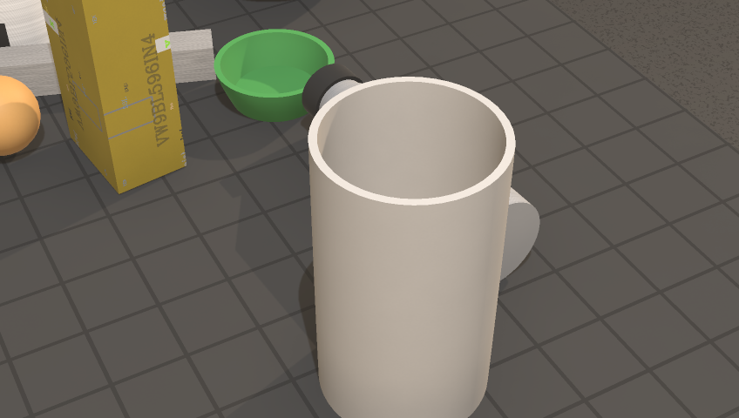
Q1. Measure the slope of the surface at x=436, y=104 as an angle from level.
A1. 90 deg

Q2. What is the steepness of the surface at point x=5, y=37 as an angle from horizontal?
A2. 90 deg

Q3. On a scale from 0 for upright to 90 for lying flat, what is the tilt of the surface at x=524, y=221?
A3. 0 deg

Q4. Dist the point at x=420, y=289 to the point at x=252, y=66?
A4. 10.6 in

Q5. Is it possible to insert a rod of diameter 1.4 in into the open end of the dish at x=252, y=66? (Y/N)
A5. Y

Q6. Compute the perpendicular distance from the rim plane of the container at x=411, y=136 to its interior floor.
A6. 4.5 in

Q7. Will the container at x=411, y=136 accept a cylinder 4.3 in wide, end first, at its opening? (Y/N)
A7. N

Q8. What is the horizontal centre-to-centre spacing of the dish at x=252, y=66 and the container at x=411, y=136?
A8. 7.9 in

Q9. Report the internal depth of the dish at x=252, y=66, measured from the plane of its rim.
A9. 0.7 in

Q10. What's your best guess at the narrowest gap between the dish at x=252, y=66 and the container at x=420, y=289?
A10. 5.3 in

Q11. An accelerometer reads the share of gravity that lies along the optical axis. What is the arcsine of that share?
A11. 42 deg

